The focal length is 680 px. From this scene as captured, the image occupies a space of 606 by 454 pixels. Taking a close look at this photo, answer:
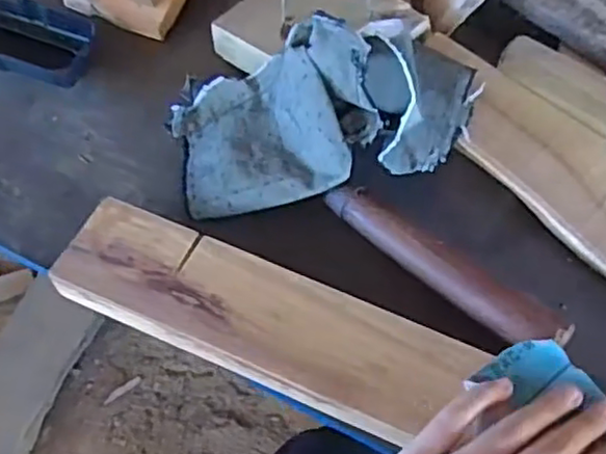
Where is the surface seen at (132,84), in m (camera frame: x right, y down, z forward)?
(-0.114, -0.094, 0.480)

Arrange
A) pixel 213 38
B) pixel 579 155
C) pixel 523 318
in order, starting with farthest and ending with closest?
1. pixel 213 38
2. pixel 579 155
3. pixel 523 318

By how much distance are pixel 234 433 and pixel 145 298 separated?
2.549 ft

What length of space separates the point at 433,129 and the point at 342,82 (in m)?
0.071

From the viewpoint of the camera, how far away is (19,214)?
418mm

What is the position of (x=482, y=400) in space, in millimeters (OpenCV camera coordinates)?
(84, 81, 305)

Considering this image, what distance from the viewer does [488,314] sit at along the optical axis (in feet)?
1.185

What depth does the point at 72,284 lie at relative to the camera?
1.211 ft

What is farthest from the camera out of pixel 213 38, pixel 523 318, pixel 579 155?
pixel 213 38

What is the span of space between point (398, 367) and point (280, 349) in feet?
0.203

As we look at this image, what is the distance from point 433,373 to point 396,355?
2.1 cm

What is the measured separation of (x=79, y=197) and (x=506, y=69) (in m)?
0.279

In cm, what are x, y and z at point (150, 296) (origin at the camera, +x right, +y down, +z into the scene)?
(-7.9, 3.8, 35.9)

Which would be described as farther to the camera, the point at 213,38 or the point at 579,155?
the point at 213,38

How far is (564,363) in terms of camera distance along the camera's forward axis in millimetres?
334

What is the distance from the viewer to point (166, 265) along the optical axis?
372 millimetres

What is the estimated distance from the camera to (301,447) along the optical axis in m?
0.640

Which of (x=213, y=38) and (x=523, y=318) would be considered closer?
(x=523, y=318)

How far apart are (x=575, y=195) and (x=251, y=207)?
195 millimetres

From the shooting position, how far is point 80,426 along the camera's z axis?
3.556ft

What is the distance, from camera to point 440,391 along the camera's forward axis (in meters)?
0.333

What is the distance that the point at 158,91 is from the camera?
0.477 meters
